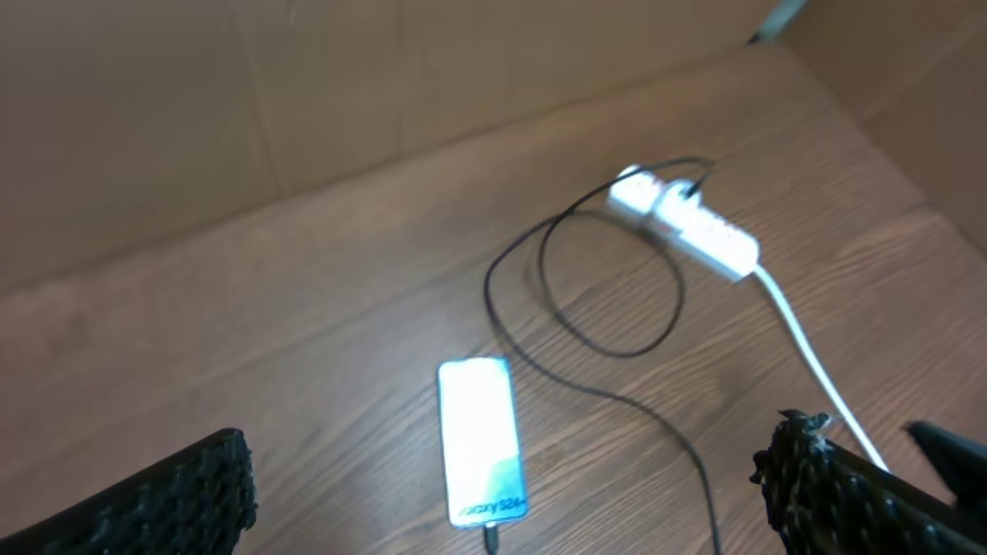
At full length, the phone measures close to 15.8 centimetres.
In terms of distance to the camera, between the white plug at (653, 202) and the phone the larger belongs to the white plug.
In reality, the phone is 7.4 centimetres wide.
